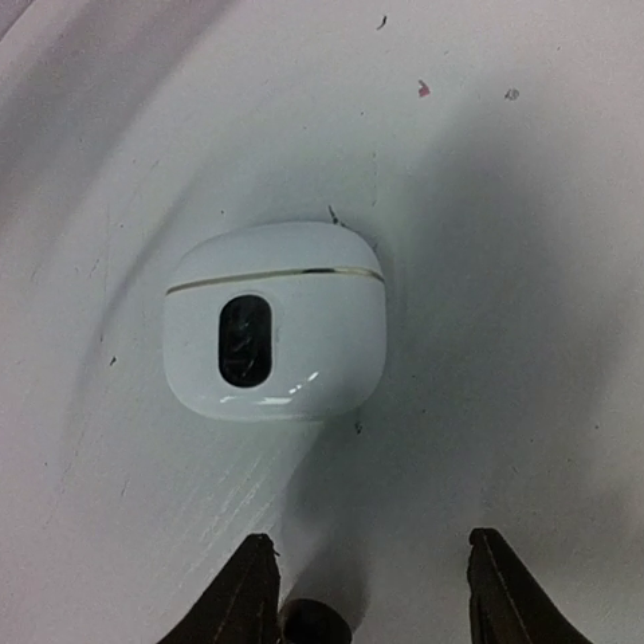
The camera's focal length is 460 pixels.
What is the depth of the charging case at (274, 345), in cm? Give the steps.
Physical size ≈ 4.3 cm
Opposite edges: (271, 226), (276, 419)
Size in the image = √((276 - 271)² + (419 - 226)²) = 193 px
Distance = focal length · physical size / size in the image = 460 · 4.3 / 193 = 10.2 cm
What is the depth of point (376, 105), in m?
0.127
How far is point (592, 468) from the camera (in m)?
0.096
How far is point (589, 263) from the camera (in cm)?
10.6
